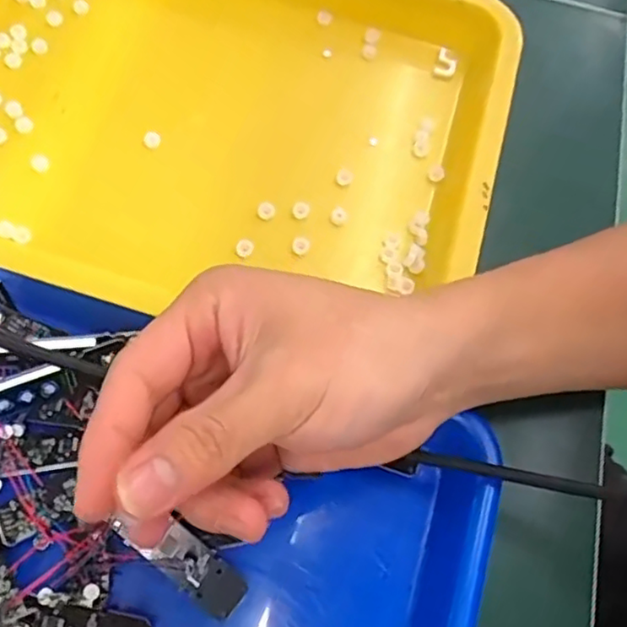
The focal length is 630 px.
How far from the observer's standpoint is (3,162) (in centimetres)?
33.3

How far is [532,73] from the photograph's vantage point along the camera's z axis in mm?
522

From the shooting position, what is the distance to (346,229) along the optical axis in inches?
13.43

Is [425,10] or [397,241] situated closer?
[397,241]

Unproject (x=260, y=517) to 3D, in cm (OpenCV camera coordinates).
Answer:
(-1.6, 6.0, 18.5)

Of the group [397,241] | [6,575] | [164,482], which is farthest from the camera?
[397,241]

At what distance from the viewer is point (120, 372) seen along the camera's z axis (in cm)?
18.3

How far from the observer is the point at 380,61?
0.391m

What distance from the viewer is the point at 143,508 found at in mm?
164

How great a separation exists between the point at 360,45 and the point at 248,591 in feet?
1.046

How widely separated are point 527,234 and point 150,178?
49.0 cm

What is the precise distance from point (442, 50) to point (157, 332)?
295 millimetres

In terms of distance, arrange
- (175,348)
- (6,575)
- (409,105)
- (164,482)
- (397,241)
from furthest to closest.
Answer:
(409,105)
(397,241)
(6,575)
(175,348)
(164,482)

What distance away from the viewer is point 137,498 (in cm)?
16.4

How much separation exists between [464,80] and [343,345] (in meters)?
0.267

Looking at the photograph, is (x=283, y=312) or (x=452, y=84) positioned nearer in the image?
(x=283, y=312)

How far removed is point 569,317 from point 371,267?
0.375 feet

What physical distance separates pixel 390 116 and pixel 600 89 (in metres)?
0.255

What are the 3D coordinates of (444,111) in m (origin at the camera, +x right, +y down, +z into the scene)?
(0.077, -0.120, 0.375)

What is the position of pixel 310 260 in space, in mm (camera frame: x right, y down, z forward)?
(-2, -28, 331)

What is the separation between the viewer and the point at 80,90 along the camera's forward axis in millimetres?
361

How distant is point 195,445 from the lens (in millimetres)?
174

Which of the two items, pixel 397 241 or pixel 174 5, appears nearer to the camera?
pixel 397 241
